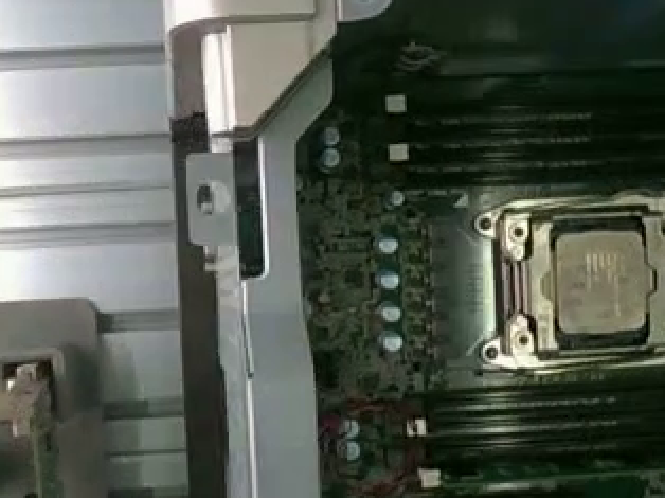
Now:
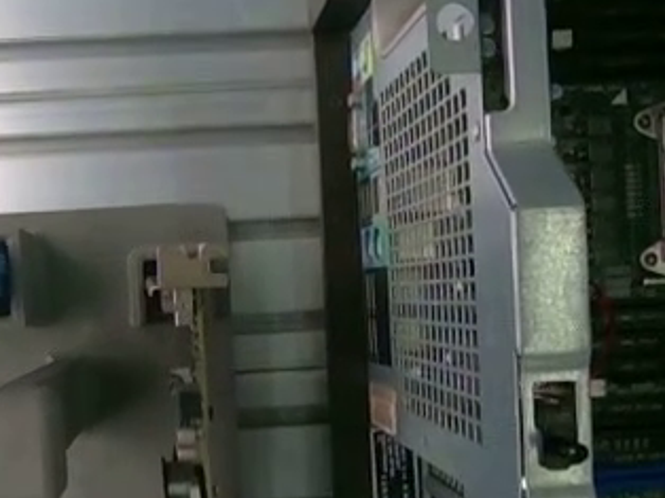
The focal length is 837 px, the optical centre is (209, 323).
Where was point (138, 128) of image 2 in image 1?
[14, 227]
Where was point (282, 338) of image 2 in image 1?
[150, 423]
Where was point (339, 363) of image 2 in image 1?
[197, 448]
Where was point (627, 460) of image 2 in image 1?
out of view
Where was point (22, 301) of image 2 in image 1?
out of view
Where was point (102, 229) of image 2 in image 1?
out of view
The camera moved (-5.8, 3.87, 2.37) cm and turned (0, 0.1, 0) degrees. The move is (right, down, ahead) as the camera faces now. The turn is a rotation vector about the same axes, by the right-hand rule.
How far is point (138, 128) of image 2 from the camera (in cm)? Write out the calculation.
Same point in image 1: (14, 227)
Lens distortion: small
Without the rotation = (14, 227) rotated by (0, -0.1, 0) degrees = (12, 227)
Disparity in x = 12 - 138 = -126 px
Pixels from centre = 12 - 209 = -197 px
Depth = (focal length · move right - pixels from centre · move ahead) / disparity = (837 · (-5.8) - (-197) · 2.37) / (-126) = (-4854.6 - (-466.89)) / (-126) = -4387.71 / (-126) = 34.8 cm
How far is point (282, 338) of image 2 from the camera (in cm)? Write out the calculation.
Same point in image 1: (150, 423)
Lens distortion: small
Without the rotation = (150, 423) rotated by (0, -0.1, 0) degrees = (149, 423)
Disparity in x = 149 - 282 = -133 px
Pixels from centre = 149 - 209 = -60 px
Depth = (focal length · move right - pixels from centre · move ahead) / disparity = (837 · (-5.8) - (-60) · 2.37) / (-133) = (-4854.6 - (-142.2)) / (-133) = -4712.4 / (-133) = 35.4 cm
